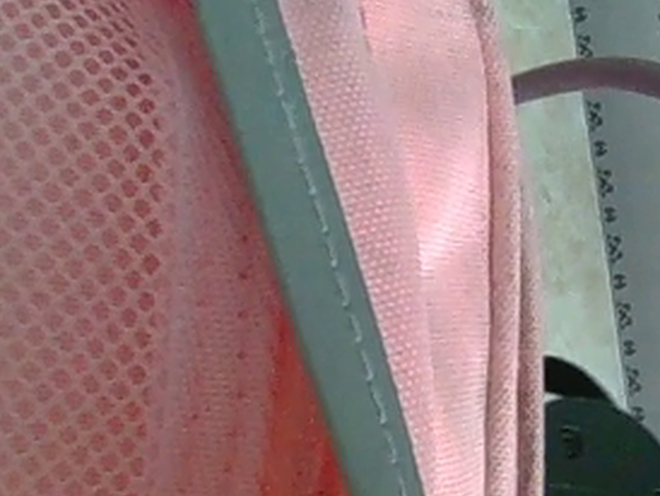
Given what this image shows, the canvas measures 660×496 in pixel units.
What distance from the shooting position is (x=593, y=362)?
700mm

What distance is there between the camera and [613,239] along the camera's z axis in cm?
82.0

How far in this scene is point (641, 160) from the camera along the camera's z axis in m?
0.81

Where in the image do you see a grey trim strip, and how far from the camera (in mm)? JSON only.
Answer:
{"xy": [297, 198], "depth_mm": 95}

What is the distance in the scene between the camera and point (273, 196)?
3.72 inches

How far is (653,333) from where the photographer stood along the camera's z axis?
2.643ft

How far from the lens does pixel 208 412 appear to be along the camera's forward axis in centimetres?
13.1

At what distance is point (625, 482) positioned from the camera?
7.44 inches
